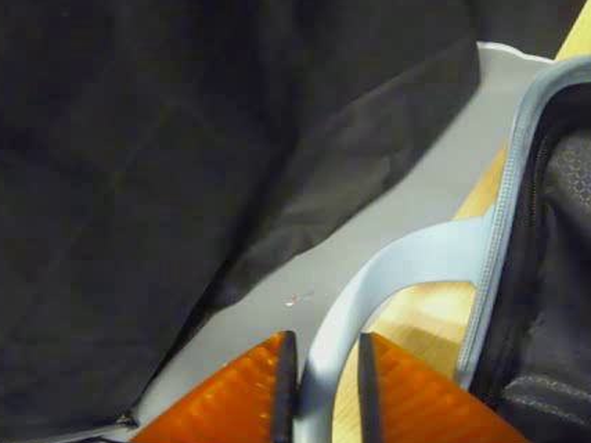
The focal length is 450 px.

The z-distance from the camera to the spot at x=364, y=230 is ninety-nine centimetres.
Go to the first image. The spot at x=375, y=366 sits twelve centimetres from the camera.
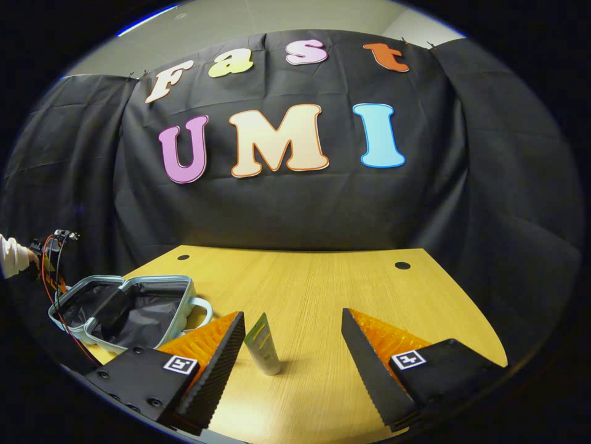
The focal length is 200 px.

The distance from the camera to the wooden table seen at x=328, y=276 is fifty-six centimetres.
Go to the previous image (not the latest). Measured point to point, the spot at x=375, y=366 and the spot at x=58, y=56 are thirty-nine centimetres apart.
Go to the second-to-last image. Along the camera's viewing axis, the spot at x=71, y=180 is forty-five centimetres out.
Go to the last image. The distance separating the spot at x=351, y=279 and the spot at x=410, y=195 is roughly forty-three centimetres.
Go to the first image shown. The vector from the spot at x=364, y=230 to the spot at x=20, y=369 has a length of seventy-six centimetres.
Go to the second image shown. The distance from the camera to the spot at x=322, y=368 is twenty-four centimetres.
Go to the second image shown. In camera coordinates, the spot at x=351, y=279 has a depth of fifty-three centimetres.
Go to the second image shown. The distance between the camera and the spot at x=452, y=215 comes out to sixty-six centimetres.
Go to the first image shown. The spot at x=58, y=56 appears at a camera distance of thirty-four centimetres.
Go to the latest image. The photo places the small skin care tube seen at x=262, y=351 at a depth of twenty centimetres.
